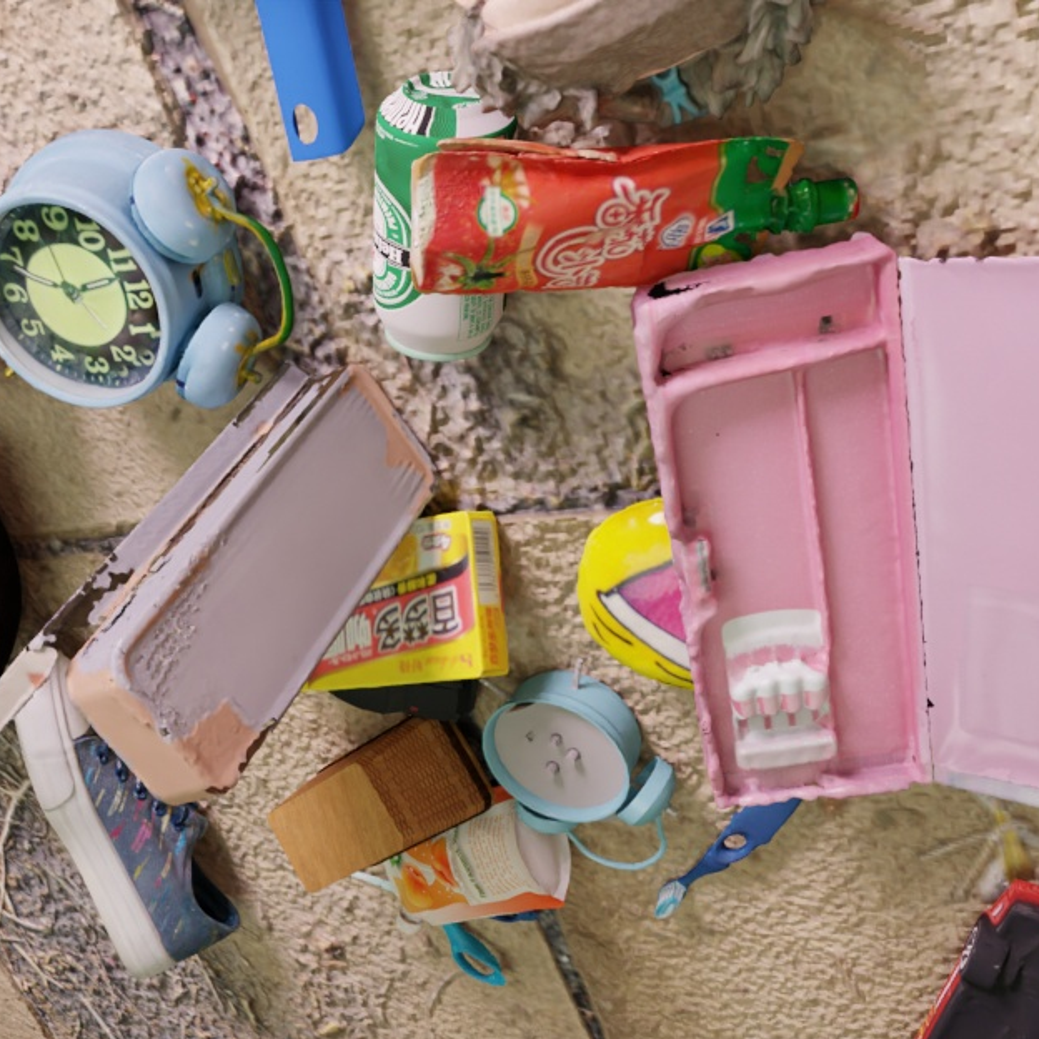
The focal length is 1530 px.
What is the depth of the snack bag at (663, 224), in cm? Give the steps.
Edges: (411, 213), (858, 210)
Real size ≈ 15.5 cm
Size in pixels = sqrt((858 - 411)^2 + (213 - 210)^2) = 447 px
Depth = focal length * real size / size in pixels = 1530 * 15.5 / 447 = 53.1 cm
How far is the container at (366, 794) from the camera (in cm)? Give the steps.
Edges: (283, 851), (474, 749)
Real size ≈ 11.3 cm
Size in pixels = sqrt((474 - 283)^2 + (851 - 749)^2) = 217 px
Depth = focal length * real size / size in pixels = 1530 * 11.3 / 217 = 79.7 cm
